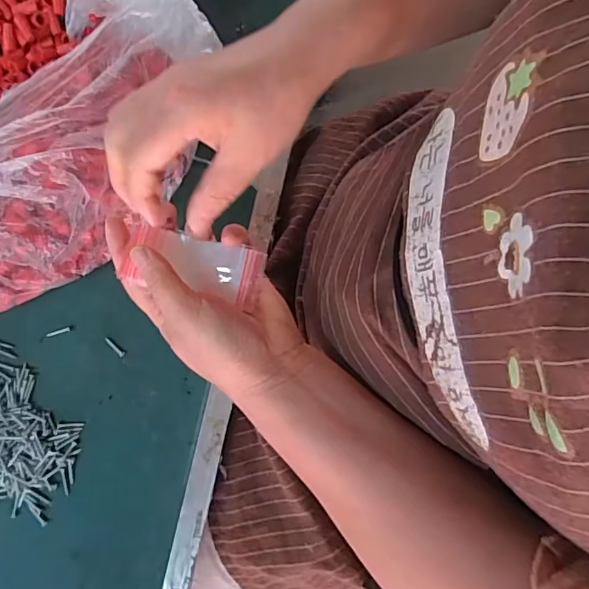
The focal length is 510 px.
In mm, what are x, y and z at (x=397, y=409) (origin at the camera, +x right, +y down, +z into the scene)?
(57, 67, 324)

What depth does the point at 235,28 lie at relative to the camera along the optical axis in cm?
46.0

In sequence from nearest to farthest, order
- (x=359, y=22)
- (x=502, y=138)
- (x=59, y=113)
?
(x=502, y=138) → (x=359, y=22) → (x=59, y=113)

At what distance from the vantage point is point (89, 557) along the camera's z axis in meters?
0.378

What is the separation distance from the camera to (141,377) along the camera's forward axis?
0.401 meters

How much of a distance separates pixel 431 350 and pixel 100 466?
0.880 ft

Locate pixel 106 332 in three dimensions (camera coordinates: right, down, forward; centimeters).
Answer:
(-15.8, 3.0, 40.2)

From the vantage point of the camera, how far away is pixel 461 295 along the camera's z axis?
9.71 inches

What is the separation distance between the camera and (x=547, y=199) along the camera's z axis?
19.0 cm

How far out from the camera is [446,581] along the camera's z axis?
0.940 feet

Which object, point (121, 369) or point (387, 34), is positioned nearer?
point (387, 34)

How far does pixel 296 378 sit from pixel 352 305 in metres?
0.056

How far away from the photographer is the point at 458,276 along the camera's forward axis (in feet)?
0.810

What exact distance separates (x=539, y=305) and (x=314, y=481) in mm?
178

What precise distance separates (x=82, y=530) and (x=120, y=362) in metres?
0.130

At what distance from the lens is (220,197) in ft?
0.954

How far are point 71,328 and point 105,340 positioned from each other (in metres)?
0.031

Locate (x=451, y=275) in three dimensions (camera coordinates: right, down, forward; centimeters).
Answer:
(6.8, -1.0, 25.0)

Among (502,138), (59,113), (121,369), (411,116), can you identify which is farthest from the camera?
(411,116)

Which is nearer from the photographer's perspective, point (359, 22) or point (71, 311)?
point (359, 22)

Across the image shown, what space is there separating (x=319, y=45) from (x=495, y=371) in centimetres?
18.3

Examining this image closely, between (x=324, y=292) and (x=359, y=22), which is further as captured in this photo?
(x=324, y=292)

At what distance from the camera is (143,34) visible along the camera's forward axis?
14.56 inches
